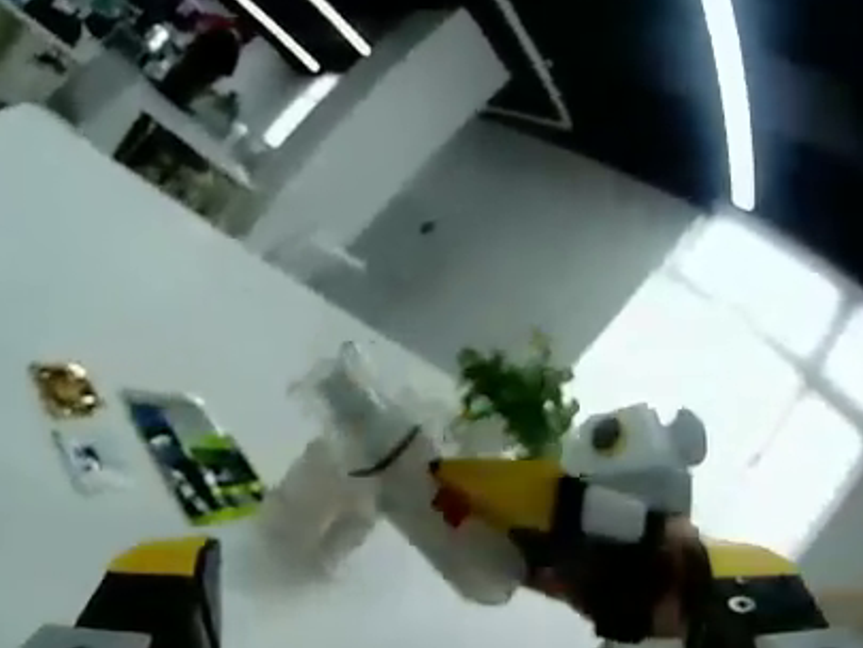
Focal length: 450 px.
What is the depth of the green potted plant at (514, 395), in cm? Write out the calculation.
Real span ≈ 27.0 cm
Endpoints: (462, 398), (562, 394)
Span in the image = √((562 - 462)² + (398 - 394)²) = 100 px
Distance = focal length × real span / span in the image = 450 × 27.0 / 100 = 121.5 cm
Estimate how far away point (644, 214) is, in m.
2.87
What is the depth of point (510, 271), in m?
3.21
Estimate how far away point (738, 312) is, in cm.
233.1
